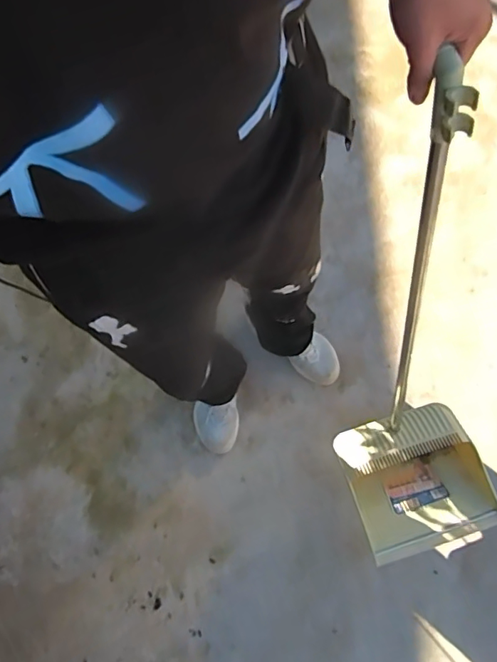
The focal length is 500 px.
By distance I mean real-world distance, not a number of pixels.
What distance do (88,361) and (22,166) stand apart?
104.7 centimetres

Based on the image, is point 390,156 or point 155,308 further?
point 390,156

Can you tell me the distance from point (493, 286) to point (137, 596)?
113.1 cm

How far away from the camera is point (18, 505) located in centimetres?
118.4

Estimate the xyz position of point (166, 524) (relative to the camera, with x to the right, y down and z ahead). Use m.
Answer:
(-0.185, 0.439, 1.143)

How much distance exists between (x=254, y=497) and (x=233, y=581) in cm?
18.0

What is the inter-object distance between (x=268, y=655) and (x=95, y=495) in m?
0.510

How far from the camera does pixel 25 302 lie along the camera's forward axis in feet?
4.172

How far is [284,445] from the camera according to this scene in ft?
3.894

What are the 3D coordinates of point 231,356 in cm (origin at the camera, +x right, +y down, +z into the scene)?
(-4.0, 5.7, 114.3)

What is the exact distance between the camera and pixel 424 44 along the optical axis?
0.410 m

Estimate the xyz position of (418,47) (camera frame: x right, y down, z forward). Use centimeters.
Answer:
(14.0, -23.4, 41.5)

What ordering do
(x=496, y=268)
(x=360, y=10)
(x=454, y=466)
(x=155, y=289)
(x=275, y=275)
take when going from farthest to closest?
(x=360, y=10), (x=496, y=268), (x=454, y=466), (x=275, y=275), (x=155, y=289)

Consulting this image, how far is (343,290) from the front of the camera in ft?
4.120

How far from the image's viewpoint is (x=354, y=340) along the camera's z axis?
1.237 meters

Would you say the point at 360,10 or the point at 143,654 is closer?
the point at 143,654

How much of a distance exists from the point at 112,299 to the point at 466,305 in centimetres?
106.1

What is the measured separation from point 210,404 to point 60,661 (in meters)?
0.627

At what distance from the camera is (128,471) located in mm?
1177

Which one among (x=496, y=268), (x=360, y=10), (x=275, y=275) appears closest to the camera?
(x=275, y=275)

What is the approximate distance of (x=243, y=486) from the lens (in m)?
1.166

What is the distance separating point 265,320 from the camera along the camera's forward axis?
3.572ft
